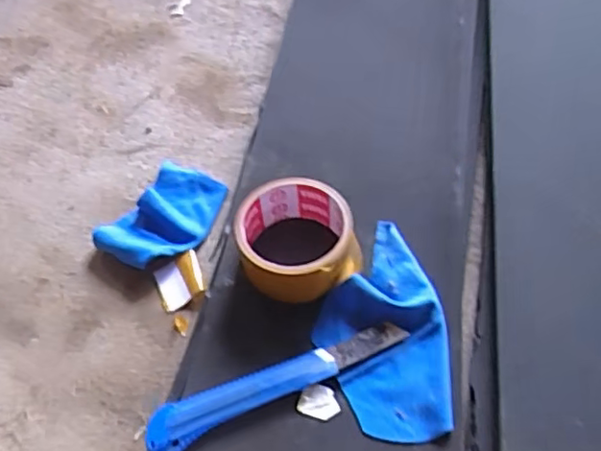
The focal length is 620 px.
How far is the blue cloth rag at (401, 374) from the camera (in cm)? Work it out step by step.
Edges: (379, 222), (425, 442)
Real size ≈ 16.4 cm
Size in pixels = √((425 - 379)² + (442 - 222)²) = 225 px
Distance from the camera = focal length · real size / size in pixels = 620 · 16.4 / 225 = 45.2 cm
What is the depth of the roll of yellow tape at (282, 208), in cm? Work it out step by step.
Edges: (235, 241), (358, 242)
Real size ≈ 9.4 cm
Size in pixels = √((358 - 235)² + (242 - 241)²) = 123 px
Distance from the camera = focal length · real size / size in pixels = 620 · 9.4 / 123 = 47.4 cm
